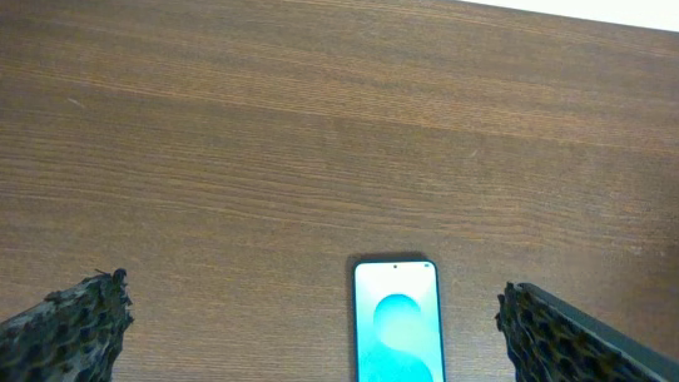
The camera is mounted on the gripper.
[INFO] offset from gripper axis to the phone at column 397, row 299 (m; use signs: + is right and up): 0.066, -0.193
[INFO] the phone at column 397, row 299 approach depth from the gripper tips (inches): 7.5
